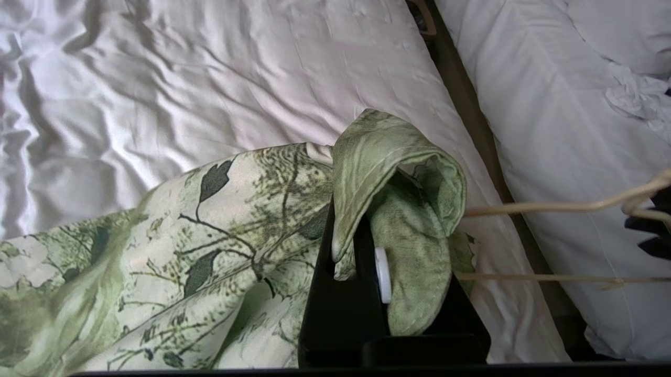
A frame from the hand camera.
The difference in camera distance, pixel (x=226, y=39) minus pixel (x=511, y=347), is 0.06 m.
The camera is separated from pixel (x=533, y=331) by 0.40 m.
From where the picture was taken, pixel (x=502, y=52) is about 0.96 m away.
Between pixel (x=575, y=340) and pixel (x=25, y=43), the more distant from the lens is pixel (x=575, y=340).
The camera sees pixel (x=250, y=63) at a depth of 0.44 m.
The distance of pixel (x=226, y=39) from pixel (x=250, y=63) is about 0.05 m.
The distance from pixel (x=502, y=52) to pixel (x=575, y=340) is 0.85 m.
